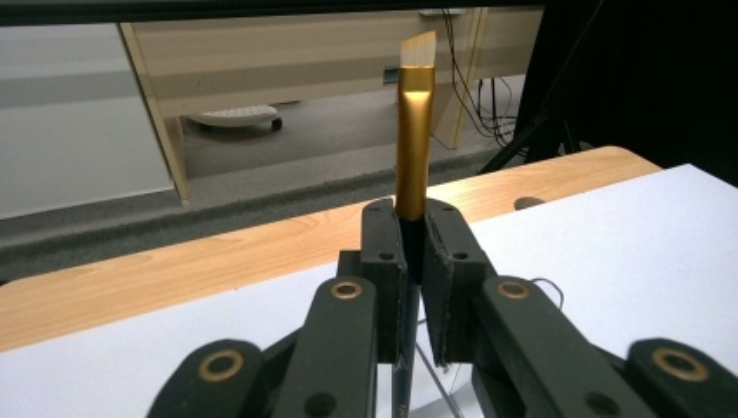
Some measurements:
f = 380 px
[request] depth from camera for the brush seen at x=415, y=131
Use millimeters.
[reply] 92
[request] Compute the depth of the surface at x=650, y=262 in camera coordinates. Use millimeters.
[reply] 363
[request] distance from camera to the surface at x=218, y=222? Use millimeters.
[reply] 1270
[request] Hey, which is nearer the camera, the surface at x=18, y=103 or the surface at x=662, y=138?
[reply] surface at x=18, y=103
[request] Okay, the surface at x=597, y=136 versus the surface at x=218, y=74: which one's closer to the camera?
[reply] surface at x=218, y=74
[request] Tell me the distance from the camera to the surface at x=254, y=283. Use millimeters.
[reply] 349
